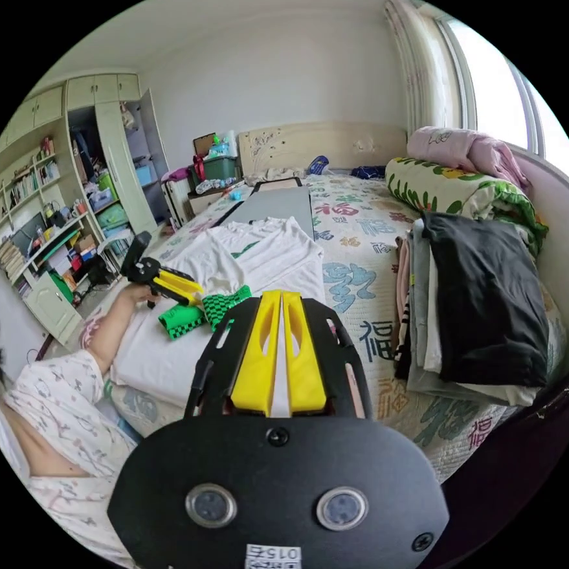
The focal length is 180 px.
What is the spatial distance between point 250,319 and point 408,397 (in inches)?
13.83

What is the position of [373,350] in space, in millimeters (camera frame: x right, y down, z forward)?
(184, 133, 337)

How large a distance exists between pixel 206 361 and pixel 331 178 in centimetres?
208.8

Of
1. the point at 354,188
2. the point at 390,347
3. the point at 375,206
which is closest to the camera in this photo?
the point at 390,347

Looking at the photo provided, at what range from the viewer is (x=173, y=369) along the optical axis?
31.7 centimetres

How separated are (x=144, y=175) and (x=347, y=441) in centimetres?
378.4

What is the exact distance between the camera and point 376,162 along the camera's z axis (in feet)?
6.444

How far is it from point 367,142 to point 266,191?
1.626 m

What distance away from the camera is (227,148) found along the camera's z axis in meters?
2.029

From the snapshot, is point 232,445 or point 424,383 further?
point 424,383

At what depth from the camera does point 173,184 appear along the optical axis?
2091 mm

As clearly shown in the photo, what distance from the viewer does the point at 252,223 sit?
880mm

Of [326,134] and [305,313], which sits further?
[326,134]

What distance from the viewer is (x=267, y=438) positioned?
4.1 cm

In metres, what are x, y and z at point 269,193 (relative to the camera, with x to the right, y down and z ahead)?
(-0.122, -0.762, 1.440)

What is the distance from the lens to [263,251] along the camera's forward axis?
0.638 metres

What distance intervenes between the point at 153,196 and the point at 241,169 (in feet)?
5.790

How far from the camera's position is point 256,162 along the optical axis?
221.1cm

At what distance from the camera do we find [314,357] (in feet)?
0.243

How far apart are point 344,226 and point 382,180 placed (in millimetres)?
1535

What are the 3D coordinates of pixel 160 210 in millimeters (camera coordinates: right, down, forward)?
(-2301, -1426, 2807)

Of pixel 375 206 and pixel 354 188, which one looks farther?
pixel 354 188

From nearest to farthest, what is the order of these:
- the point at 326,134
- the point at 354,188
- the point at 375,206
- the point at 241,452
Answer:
the point at 241,452 → the point at 375,206 → the point at 354,188 → the point at 326,134
